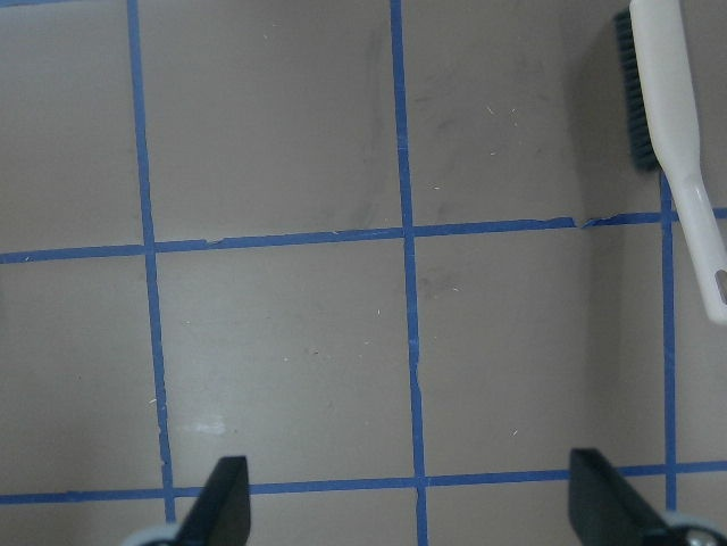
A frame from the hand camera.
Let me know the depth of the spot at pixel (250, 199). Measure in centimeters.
49.0 centimeters
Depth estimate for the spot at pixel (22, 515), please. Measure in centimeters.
51.9 centimeters
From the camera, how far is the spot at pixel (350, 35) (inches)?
18.8 inches
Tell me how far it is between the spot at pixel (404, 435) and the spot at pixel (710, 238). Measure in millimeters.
308 millimeters
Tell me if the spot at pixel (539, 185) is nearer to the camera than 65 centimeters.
Yes
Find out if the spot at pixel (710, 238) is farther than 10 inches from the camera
Yes
